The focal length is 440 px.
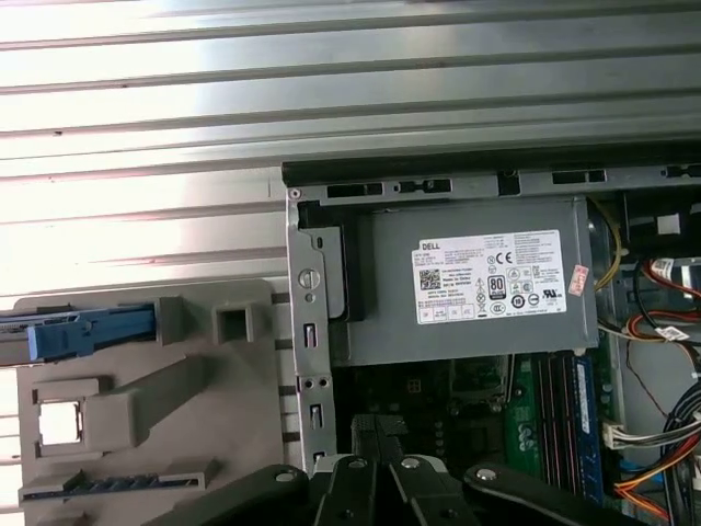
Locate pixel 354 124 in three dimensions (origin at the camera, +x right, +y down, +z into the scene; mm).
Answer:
(6, -127, 385)

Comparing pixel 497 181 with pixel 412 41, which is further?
pixel 412 41

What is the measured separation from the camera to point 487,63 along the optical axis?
391mm

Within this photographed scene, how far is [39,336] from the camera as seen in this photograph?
210 millimetres

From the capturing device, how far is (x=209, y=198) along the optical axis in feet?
1.246

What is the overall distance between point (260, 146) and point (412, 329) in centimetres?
24.0

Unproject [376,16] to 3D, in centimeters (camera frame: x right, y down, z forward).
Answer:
(2.6, -22.7, 39.0)

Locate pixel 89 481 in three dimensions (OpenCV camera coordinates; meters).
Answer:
(-0.214, 0.176, 0.355)

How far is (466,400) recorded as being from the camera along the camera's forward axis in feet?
1.155

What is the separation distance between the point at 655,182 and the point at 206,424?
35.7cm

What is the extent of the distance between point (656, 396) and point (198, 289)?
1.341 feet

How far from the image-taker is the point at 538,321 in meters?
0.221

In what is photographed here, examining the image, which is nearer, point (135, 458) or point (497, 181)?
point (497, 181)

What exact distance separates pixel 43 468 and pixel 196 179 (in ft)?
0.894

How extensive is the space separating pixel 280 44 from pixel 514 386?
1.179 ft

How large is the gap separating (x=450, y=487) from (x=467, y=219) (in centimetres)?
14.8

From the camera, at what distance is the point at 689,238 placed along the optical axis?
0.229 metres

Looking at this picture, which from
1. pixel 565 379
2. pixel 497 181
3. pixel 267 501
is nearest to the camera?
pixel 267 501

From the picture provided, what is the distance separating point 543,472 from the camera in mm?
354

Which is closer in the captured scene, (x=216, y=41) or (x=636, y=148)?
(x=636, y=148)

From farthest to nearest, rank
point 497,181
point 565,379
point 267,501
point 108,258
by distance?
point 108,258, point 565,379, point 497,181, point 267,501

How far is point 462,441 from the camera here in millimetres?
355

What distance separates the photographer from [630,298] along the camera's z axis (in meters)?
0.367
